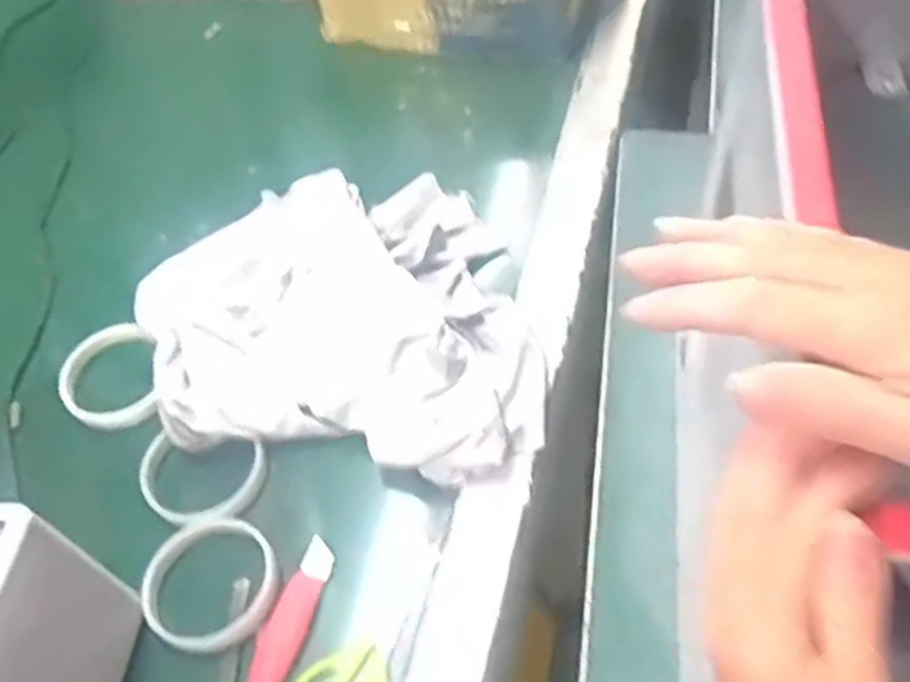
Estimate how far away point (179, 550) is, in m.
0.55
